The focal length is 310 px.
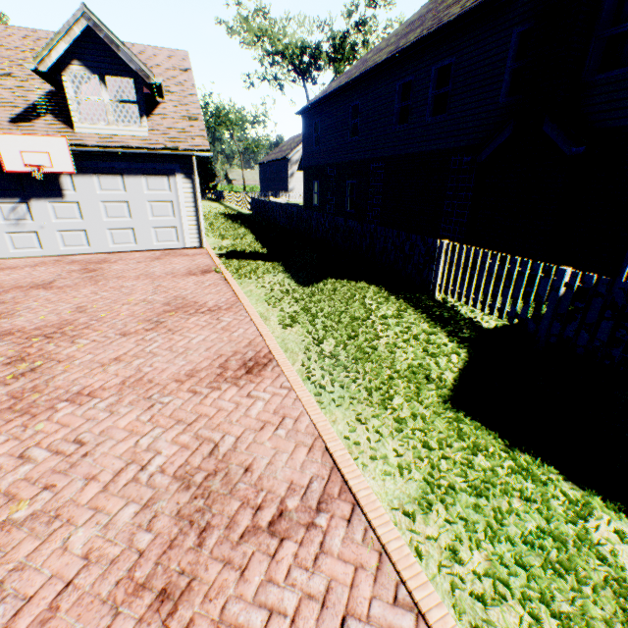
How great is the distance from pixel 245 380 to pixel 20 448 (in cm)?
260

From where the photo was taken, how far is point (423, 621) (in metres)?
2.33

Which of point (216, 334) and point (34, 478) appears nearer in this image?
point (34, 478)

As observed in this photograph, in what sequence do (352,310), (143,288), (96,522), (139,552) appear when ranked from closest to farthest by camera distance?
(139,552), (96,522), (352,310), (143,288)

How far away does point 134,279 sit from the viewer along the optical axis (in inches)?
351

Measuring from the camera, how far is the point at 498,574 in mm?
2617

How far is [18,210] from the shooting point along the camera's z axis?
1023 cm

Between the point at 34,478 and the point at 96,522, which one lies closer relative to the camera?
the point at 96,522

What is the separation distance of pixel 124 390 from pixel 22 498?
1.62 metres

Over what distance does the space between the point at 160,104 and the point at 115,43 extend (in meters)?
2.54

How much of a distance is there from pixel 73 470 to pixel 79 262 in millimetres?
9533

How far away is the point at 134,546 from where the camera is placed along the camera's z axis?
2.68 metres

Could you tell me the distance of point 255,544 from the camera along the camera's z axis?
274 cm

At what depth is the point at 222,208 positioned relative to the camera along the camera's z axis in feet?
106

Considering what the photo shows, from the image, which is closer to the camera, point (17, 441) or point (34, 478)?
point (34, 478)

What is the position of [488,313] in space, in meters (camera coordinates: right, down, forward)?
(3.56, -0.01, 6.41)

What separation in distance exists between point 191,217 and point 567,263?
12050mm

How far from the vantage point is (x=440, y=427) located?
13.2ft

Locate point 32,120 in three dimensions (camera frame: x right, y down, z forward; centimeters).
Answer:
(-896, -618, 1001)

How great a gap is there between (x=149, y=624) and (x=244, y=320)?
4.79 metres

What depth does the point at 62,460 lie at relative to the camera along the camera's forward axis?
3.37 metres

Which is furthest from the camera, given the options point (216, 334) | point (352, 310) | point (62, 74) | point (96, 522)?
point (62, 74)

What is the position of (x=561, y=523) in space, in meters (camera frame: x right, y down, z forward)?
(2.42, 2.05, 3.07)
